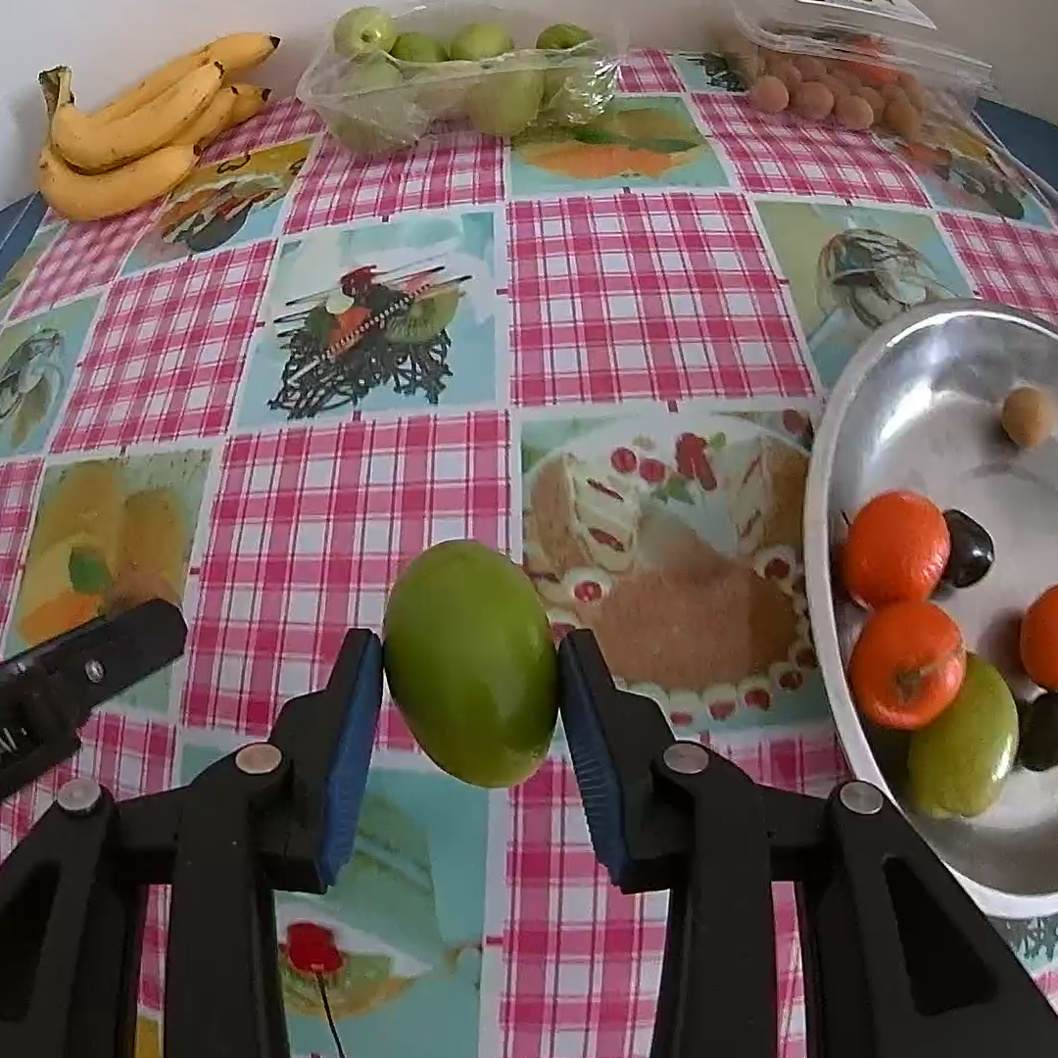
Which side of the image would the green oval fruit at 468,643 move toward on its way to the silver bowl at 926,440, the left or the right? Right
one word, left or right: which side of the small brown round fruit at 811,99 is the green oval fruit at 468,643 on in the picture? Left
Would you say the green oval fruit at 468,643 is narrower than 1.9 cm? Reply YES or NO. NO
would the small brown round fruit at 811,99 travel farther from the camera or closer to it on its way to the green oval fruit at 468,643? Closer
